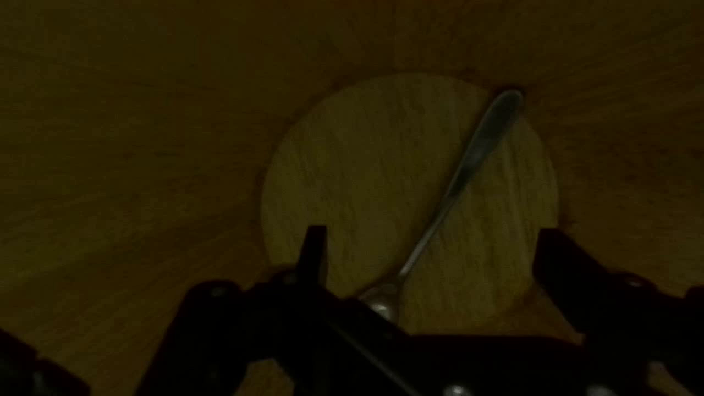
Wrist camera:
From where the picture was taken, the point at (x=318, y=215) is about 0.22 m away.
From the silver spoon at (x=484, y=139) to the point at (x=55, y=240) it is 0.17 m.
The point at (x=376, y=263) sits 0.23 m from the camera.
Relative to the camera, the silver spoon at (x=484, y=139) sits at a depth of 0.19 m.
